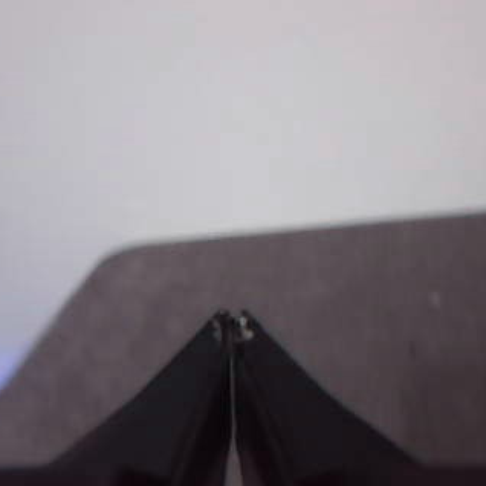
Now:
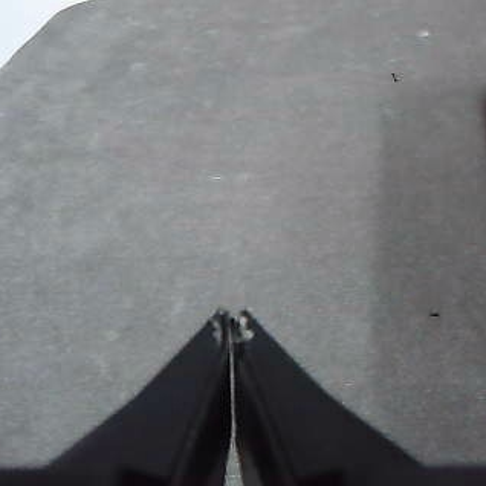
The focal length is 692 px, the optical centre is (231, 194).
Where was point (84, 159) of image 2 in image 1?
hidden
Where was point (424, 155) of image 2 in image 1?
[444, 444]
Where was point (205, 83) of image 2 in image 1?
hidden
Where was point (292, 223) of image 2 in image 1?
out of view
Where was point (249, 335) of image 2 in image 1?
on the gripper
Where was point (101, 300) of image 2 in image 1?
out of view
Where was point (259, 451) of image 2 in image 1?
on the gripper
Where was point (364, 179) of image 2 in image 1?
hidden
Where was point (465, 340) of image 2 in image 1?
out of view
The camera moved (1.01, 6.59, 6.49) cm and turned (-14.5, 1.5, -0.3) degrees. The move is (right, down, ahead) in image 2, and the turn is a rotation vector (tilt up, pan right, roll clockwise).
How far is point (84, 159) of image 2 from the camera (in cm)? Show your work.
In image 1: hidden, so can't triangulate
Estimated depth ≈ 45.8 cm
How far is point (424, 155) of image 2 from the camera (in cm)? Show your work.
In image 1: (444, 444)
Lens distortion: small
With the camera's turn undone = (444, 444) rotated by (14.5, -1.5, 0.3) degrees = (412, 259)
Shift in y = 259 − 155 = 104 px
Pixels from centre = 259 − 194 = 65 px
Depth = (focal length × move down − pixels from centre × move ahead) ÷ shift = (692 × 6.59 − 65 × 6.49) ÷ 104 = (4560.28 − 421.85) ÷ 104 = 4138.43 ÷ 104 = 39.8 cm
